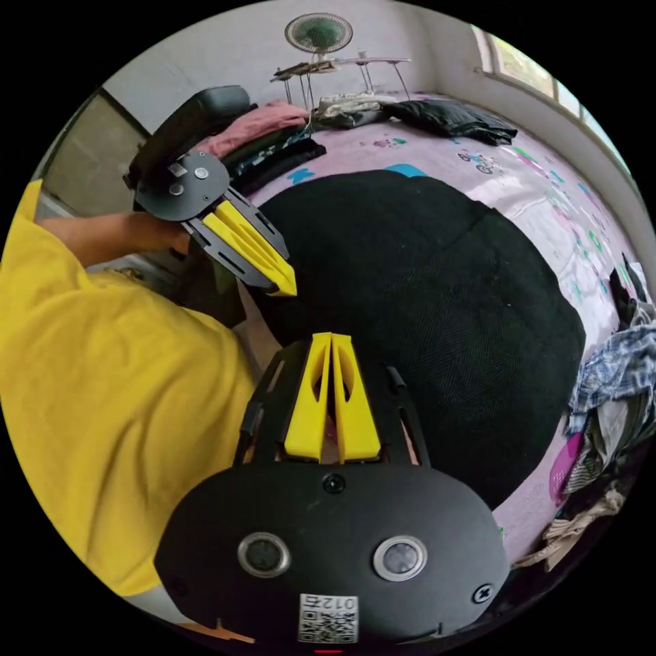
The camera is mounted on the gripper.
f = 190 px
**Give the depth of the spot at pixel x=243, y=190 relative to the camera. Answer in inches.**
25.9 in

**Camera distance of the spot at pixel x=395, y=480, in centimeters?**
4.4 cm

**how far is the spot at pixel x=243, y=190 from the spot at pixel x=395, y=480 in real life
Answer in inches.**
39.2 in

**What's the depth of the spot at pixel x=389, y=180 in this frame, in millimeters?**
384 mm

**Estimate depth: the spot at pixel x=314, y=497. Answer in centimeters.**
4.1 cm

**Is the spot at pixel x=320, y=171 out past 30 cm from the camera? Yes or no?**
Yes

